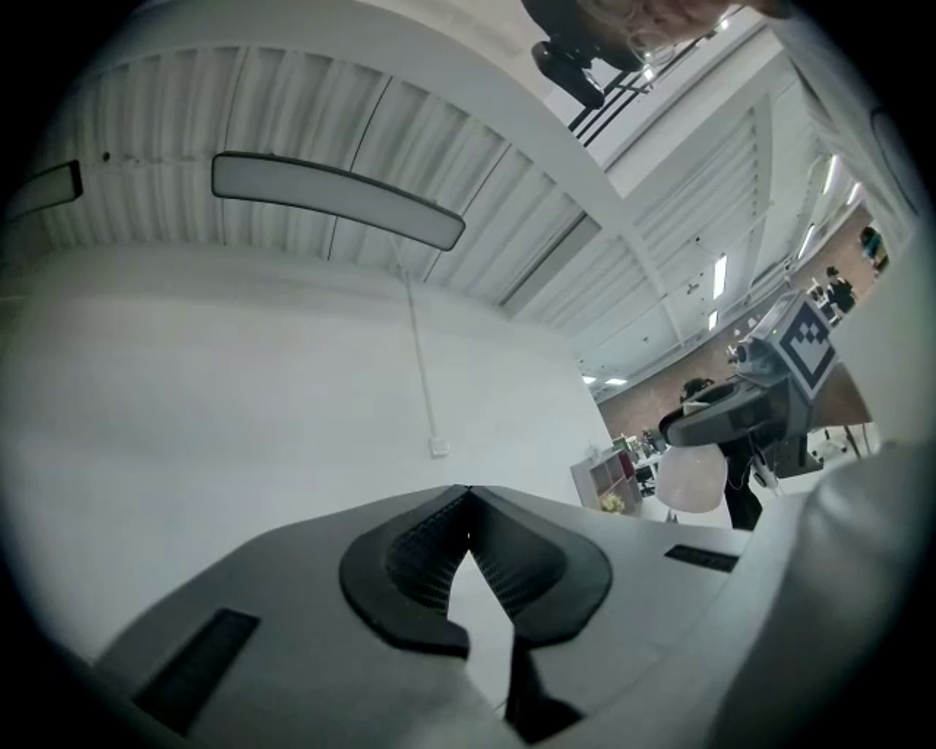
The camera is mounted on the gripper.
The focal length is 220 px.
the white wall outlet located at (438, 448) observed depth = 101.1 centimetres
